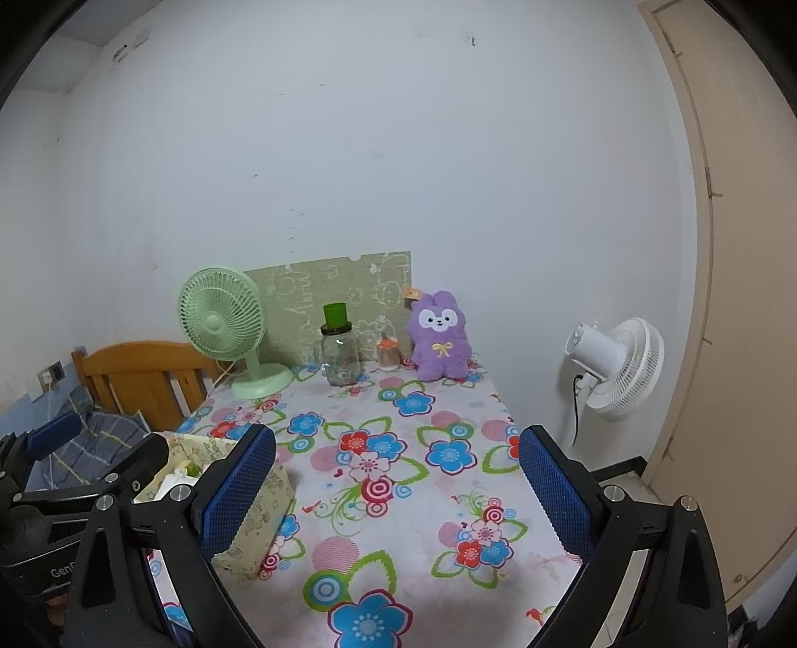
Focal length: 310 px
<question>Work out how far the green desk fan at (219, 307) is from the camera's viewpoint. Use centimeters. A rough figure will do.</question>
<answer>Depth: 56 centimeters.</answer>
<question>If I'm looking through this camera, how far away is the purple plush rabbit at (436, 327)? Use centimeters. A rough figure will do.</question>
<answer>It's 70 centimeters away.</answer>
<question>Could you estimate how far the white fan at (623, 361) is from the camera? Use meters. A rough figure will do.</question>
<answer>About 0.62 meters.</answer>
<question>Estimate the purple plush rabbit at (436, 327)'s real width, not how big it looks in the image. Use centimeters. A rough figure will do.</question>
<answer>Around 12 centimeters across.</answer>
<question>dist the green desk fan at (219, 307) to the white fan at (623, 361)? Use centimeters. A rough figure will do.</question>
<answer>Approximately 95 centimeters.</answer>
